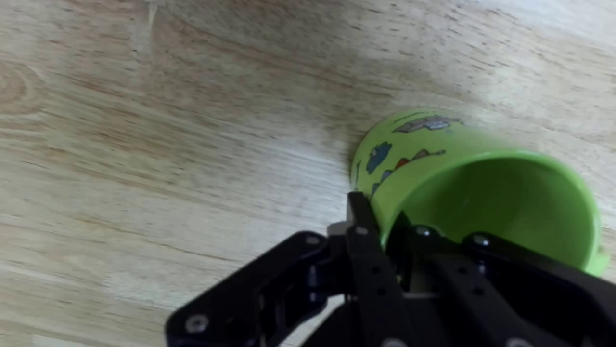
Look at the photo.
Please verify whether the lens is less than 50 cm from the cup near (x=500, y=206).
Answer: yep
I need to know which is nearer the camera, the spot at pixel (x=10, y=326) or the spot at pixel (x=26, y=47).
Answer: spot at pixel (x=26, y=47)
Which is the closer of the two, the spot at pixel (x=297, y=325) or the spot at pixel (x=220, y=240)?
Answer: spot at pixel (x=297, y=325)
